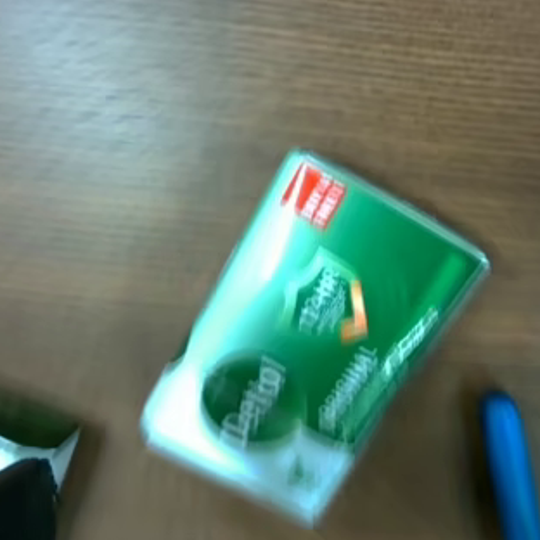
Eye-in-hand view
how wide the green soap carton is? Tell me briefly.
Answer:
That'd be about 5.3 cm.
How much length does the green soap carton have? Tell me briefly.
Answer:
Around 8.8 cm long.
